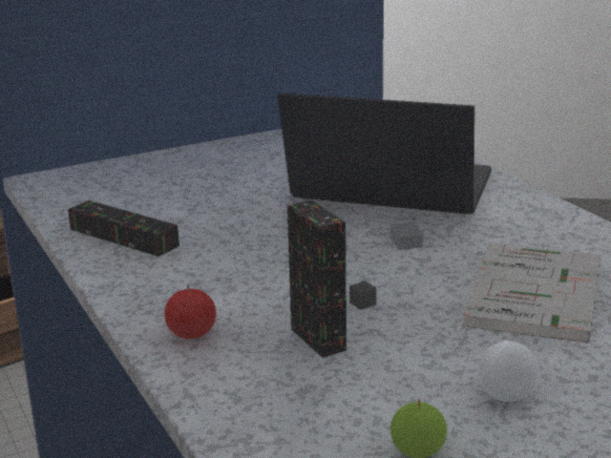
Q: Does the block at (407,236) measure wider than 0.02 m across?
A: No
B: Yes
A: B
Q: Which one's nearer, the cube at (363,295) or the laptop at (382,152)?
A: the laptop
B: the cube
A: B
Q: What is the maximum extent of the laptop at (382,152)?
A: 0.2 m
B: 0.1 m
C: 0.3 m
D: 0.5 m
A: C
